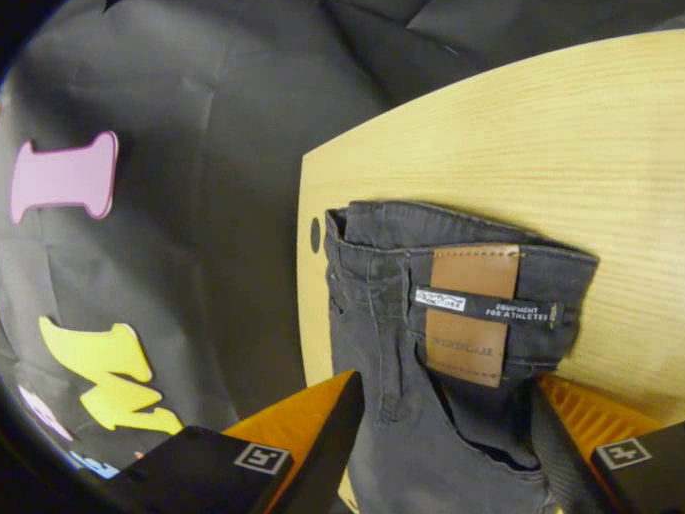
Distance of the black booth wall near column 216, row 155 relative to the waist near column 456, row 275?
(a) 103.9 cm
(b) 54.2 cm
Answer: b
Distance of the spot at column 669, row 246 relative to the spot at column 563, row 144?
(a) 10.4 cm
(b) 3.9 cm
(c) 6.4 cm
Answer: c
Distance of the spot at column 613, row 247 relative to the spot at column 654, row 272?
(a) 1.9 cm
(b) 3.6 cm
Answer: a
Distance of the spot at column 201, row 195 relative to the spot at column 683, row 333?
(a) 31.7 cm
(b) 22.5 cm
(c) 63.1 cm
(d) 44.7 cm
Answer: c
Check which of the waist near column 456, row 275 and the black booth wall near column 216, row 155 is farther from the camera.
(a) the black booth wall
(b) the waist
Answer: a
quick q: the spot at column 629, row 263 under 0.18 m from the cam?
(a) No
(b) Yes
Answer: b
